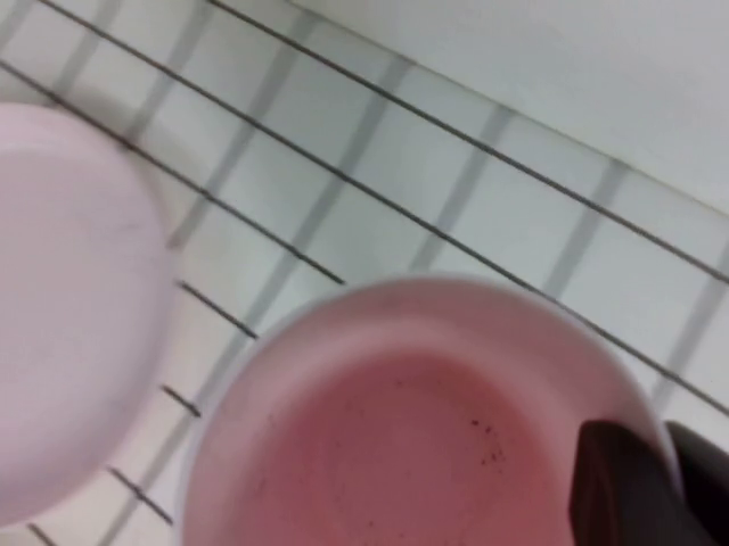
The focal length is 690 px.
What's the distance from my viewpoint to the spot at column 381, row 124?
[A] 31.3 cm [B] 10.9 cm [C] 53.2 cm [D] 18.5 cm
=> [A]
At what distance from the camera does the spot at column 287, row 171 appear?
[A] 31.7 cm [B] 19.2 cm [C] 11.7 cm [D] 7.1 cm
=> [A]
What's the range from the camera to the spot at column 55, row 175?
[A] 17.6 cm [B] 124.3 cm [C] 64.8 cm [D] 33.8 cm
=> [D]
What is the distance between the camera and the spot at column 429, row 238?
[A] 49.3 cm [B] 18.1 cm [C] 11.0 cm [D] 29.9 cm
=> [D]
From this vantage point, how far off is the spot at column 623, row 167?
[A] 59.8 cm [B] 29.6 cm
=> [B]
Tell me the distance from the viewpoint to the spot at column 49, row 179.
[A] 33.9 cm [B] 16.4 cm [C] 7.9 cm
=> [A]
